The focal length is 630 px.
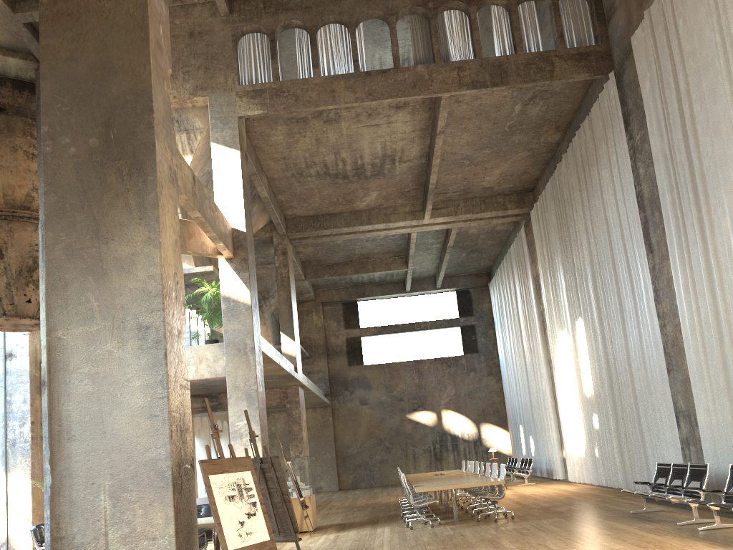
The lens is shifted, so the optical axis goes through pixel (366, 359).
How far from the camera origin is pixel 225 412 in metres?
20.4

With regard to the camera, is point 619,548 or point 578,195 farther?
point 578,195

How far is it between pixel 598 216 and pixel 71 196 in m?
12.0

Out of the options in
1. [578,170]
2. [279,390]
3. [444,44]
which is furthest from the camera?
[279,390]

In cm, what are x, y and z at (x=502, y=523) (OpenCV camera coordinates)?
(246, 294, 1133)

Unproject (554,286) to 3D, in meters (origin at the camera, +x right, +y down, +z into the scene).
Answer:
(5.52, -2.15, 18.48)

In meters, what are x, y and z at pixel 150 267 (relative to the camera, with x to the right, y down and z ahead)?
(-1.97, -0.85, 5.74)

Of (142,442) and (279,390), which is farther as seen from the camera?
(279,390)

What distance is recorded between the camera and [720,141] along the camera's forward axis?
9.28 metres

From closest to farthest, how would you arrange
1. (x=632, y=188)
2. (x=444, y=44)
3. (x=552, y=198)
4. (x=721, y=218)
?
(x=721, y=218) → (x=632, y=188) → (x=444, y=44) → (x=552, y=198)

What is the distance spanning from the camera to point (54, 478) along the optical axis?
18.0 ft

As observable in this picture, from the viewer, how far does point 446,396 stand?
2906 centimetres

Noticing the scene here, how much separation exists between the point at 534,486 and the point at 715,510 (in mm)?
11085

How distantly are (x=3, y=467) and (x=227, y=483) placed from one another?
143 feet

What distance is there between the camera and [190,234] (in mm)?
12362

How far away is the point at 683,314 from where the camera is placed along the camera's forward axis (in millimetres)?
10953

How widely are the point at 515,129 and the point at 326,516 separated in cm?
1111

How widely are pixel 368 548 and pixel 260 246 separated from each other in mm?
13935

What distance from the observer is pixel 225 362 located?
1298 cm

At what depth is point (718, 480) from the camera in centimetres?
1034

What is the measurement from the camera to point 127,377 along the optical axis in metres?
5.60

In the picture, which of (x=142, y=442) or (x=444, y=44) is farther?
(x=444, y=44)

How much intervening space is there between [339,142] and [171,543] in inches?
507
